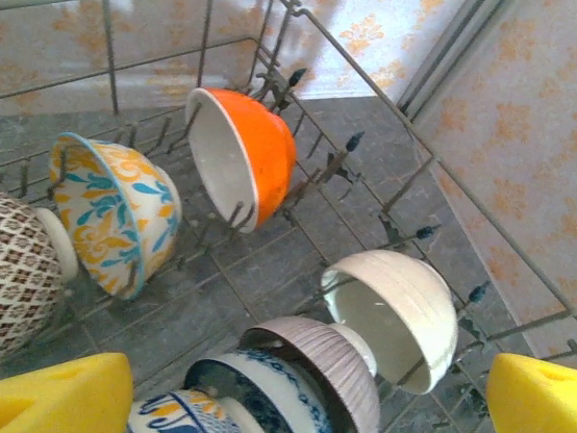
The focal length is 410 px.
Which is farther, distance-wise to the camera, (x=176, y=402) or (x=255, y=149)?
(x=255, y=149)

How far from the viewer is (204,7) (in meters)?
0.38

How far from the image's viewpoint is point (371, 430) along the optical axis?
0.754 feet

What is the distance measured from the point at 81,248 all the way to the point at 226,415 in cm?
19.1

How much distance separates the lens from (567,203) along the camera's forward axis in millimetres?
439

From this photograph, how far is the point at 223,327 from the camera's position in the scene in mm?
361

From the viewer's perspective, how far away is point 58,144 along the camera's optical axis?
0.29m

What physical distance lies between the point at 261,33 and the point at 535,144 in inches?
13.24

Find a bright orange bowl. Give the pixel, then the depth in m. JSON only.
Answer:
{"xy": [249, 151], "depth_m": 0.279}

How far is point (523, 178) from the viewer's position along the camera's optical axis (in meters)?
0.48

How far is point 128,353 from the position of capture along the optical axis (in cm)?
33.1

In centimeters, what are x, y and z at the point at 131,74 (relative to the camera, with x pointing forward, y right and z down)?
(41.9, -15.8, -14.3)

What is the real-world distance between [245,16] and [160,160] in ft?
0.55

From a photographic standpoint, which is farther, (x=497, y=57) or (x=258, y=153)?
(x=497, y=57)

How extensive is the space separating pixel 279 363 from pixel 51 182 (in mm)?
223

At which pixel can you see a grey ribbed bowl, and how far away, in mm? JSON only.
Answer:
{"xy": [322, 376], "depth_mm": 231}

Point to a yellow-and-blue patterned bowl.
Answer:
(119,213)

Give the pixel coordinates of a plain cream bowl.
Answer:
(395, 312)

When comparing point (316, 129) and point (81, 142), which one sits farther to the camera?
point (316, 129)

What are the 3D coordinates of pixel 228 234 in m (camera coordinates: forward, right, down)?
(0.405, -0.058, 0.018)

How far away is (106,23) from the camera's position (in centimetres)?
35.2
